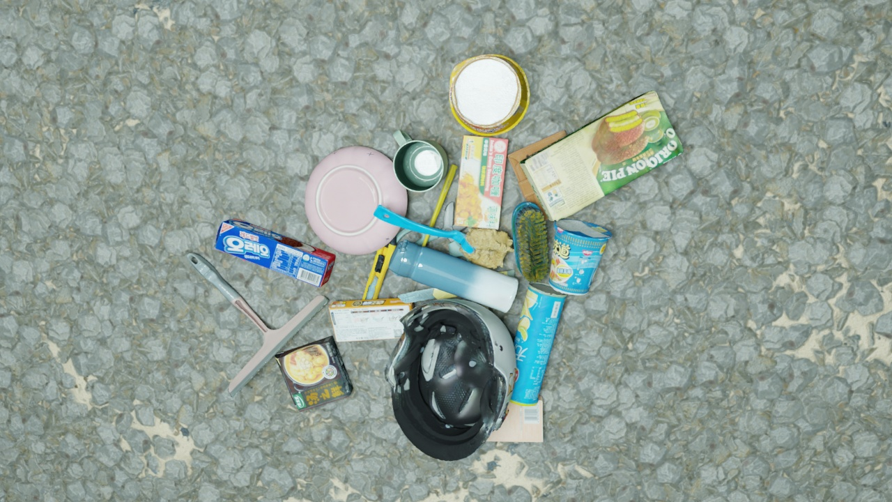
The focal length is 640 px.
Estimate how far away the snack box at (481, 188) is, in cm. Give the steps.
Edges: (487, 137), (476, 228)
Actual span parallel to the image plane ≈ 15.7 cm
Apparent span = √((487 - 476)² + (228 - 137)²) = 92 px
Distance from the camera = focal length × actual span / apparent span = 640 × 15.7 / 92 = 109.2 cm
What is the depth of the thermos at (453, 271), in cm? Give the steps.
Edges: (392, 254), (515, 297)
Actual span parallel to the image plane ≈ 22.3 cm
Apparent span = √((515 - 392)² + (297 - 254)²) = 130 px
Distance from the camera = focal length × actual span / apparent span = 640 × 22.3 / 130 = 109.8 cm
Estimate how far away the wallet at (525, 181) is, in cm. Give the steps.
Edges: (563, 130), (538, 206)
Actual span parallel to the image plane ≈ 13.7 cm
Apparent span = √((563 - 538)² + (206 - 130)²) = 80 px
Distance from the camera = focal length × actual span / apparent span = 640 × 13.7 / 80 = 109.6 cm
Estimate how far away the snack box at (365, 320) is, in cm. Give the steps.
Edges: (328, 311), (412, 305)
Actual span parallel to the image plane ≈ 15.3 cm
Apparent span = √((412 - 328)² + (311 - 305)²) = 84 px
Distance from the camera = focal length × actual span / apparent span = 640 × 15.3 / 84 = 116.6 cm
